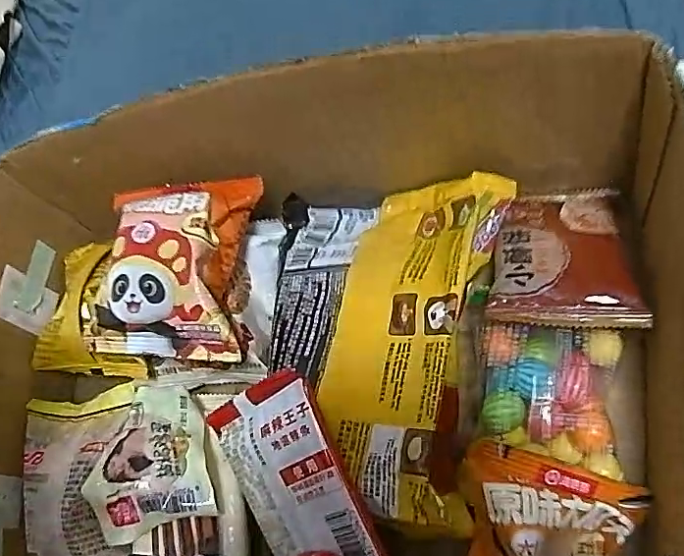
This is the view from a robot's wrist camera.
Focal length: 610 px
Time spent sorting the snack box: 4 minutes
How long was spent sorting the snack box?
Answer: Sorting the snack box took 4 minutes.
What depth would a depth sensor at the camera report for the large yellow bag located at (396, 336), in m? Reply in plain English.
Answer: About 0.251 meters.
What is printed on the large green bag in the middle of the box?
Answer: The large bag in the middle is yellow, not green, and it has dark printed text and small pictures on it.
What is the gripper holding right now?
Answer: No gripper can be seen in the photo, and nothing appears to be held.
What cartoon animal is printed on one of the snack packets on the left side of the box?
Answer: A smiling cartoon panda is printed on it.
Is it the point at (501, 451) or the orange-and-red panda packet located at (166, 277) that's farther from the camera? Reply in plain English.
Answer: The orange-and-red panda packet located at (166, 277) is the more distant one.
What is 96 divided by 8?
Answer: 96 divided by 8 is 12.
